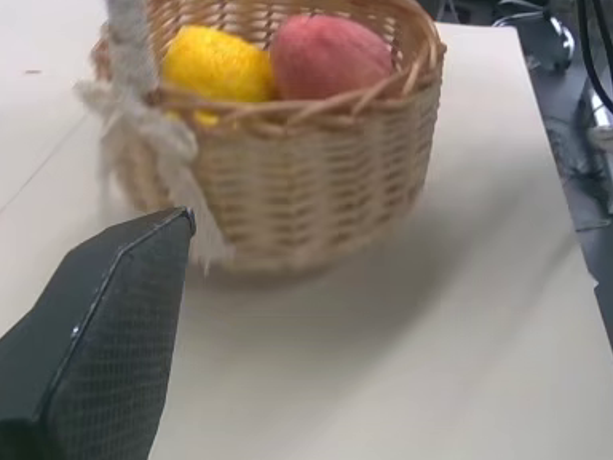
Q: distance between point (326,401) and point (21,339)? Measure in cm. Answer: 26.0 cm
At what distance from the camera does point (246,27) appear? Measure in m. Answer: 0.433 m
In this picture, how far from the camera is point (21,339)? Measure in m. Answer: 0.065 m
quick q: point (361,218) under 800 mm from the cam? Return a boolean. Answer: true
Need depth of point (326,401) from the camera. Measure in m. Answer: 0.312 m
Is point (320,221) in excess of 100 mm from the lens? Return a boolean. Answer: true
